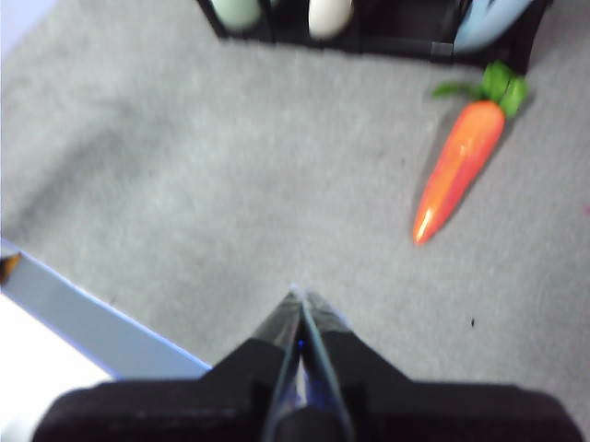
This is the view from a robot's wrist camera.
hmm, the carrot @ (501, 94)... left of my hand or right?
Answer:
Right
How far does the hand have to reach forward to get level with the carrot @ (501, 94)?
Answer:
Approx. 28.1 centimeters
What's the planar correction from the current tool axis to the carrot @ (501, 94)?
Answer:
18.2 centimeters to the right, then 4.1 centimeters up
